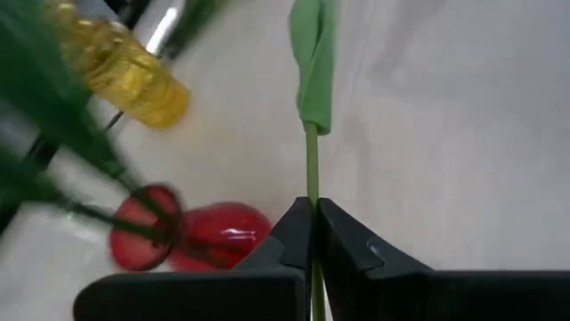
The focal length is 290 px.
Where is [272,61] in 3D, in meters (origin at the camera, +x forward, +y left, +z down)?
(0.300, 0.016, -0.106)

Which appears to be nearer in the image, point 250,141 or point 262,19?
point 250,141

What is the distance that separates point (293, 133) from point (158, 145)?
0.153 m

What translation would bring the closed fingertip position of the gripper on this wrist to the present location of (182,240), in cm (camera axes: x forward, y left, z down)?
(3.2, 6.2, 1.9)

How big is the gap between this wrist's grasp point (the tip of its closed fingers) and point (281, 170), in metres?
0.137

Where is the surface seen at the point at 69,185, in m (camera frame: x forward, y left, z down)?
(0.333, 0.254, 0.026)

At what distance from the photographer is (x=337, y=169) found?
22.8cm

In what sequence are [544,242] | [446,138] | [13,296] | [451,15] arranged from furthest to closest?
[13,296] → [451,15] → [446,138] → [544,242]

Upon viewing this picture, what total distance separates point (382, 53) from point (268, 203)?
166mm

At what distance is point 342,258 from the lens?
0.233 feet

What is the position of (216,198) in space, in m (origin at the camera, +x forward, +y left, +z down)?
(0.256, 0.063, 0.031)

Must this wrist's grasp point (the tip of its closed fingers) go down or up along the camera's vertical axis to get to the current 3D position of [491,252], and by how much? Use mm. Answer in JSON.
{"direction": "down", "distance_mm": 35}

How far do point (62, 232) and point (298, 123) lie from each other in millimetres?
279

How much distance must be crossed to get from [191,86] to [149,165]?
0.329 ft

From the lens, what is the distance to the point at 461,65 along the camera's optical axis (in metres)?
0.227

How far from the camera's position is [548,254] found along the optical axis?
0.163 metres

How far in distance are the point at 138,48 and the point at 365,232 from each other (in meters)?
0.272

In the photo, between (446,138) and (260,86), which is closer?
(446,138)

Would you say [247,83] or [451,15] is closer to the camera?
[451,15]

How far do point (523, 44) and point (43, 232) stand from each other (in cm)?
49.1

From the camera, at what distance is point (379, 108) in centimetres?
23.6

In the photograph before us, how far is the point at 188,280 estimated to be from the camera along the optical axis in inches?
1.40

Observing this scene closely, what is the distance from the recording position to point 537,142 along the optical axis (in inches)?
7.39

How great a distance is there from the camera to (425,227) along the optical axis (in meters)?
0.191

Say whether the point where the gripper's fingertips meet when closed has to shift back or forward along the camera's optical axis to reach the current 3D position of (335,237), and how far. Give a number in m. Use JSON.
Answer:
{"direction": "back", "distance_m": 0.032}

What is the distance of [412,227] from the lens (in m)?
0.193

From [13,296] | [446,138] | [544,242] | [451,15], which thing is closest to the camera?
[544,242]
